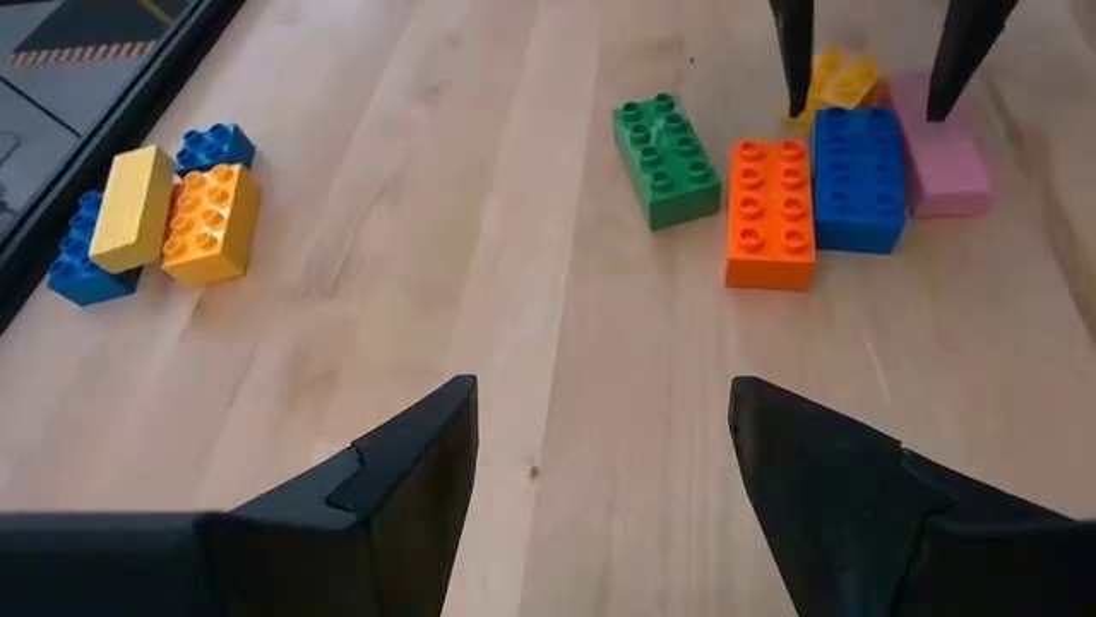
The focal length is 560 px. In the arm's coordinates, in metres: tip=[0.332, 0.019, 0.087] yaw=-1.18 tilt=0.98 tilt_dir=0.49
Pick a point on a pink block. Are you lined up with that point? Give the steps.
Pink block: at (949, 177)
Spot straight below the gripper: (627, 532)
Error right in the image ≈ 0.139 m
Error up in the image ≈ 0.123 m
Image right, in the arm's axes = (cos(yaw), sin(yaw)) = (cos(-1.18), sin(-1.18)) = (0.381, -0.925)
Image up, in the arm's axes = (-sin(yaw), cos(yaw)) = (0.925, 0.381)
Move = error right · image right + error up · image up = 0.139 · (0.381, -0.925) + 0.123 · (0.925, 0.381) = (0.167, -0.082) m
Target = tip + move = (0.332, 0.019) + (0.167, -0.082) = (0.499, -0.063) m
Distance to move = √(0.167² + (-0.082)²) = 0.186 m
Lined up (within 0.02 m)? 0.186 ≥ 0.02, so no
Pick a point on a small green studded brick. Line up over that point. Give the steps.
Small green studded brick: at (675, 179)
Spot straight below the gripper: (627, 532)
Error right in the image ≈ 0.033 m
Error up in the image ≈ 0.138 m
Image right, in the arm's axes = (cos(yaw), sin(yaw)) = (cos(-1.18), sin(-1.18)) = (0.381, -0.925)
Image up, in the arm's axes = (-sin(yaw), cos(yaw)) = (0.925, 0.381)
Move = error right · image right + error up · image up = 0.033 · (0.381, -0.925) + 0.138 · (0.925, 0.381) = (0.140, 0.022) m
Target = tip + move = (0.332, 0.019) + (0.140, 0.022) = (0.472, 0.041) m
Distance to move = √(0.140² + 0.022²) = 0.142 m
Lined up to begin with (within 0.02 m)? 0.142 ≥ 0.02, so no
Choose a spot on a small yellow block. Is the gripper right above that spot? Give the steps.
Small yellow block: at (214, 199)
Spot straight below the gripper: (627, 532)
Error right in the image ≈ -0.196 m
Error up in the image ≈ 0.166 m
Image right, in the arm's axes = (cos(yaw), sin(yaw)) = (cos(-1.18), sin(-1.18)) = (0.381, -0.925)
Image up, in the arm's axes = (-sin(yaw), cos(yaw)) = (0.925, 0.381)
Move = error right · image right + error up · image up = -0.196 · (0.381, -0.925) + 0.166 · (0.925, 0.381) = (0.079, 0.245) m
Target = tip + move = (0.332, 0.019) + (0.079, 0.245) = (0.411, 0.264) m
Distance to move = √(0.079² + 0.245²) = 0.257 m
Lined up (within 0.02 m)? 0.257 ≥ 0.02, so no
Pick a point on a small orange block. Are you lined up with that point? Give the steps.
Small orange block: at (771, 213)
Spot straight below the gripper: (627, 532)
Error right in the image ≈ 0.068 m
Error up in the image ≈ 0.112 m
Image right, in the arm's axes = (cos(yaw), sin(yaw)) = (cos(-1.18), sin(-1.18)) = (0.381, -0.925)
Image up, in the arm's axes = (-sin(yaw), cos(yaw)) = (0.925, 0.381)
Move = error right · image right + error up · image up = 0.068 · (0.381, -0.925) + 0.112 · (0.925, 0.381) = (0.130, -0.020) m
Target = tip + move = (0.332, 0.019) + (0.130, -0.020) = (0.462, -0.001) m
Distance to move = √(0.130² + (-0.020)²) = 0.132 m
Lined up (within 0.02 m)? 0.132 ≥ 0.02, so no
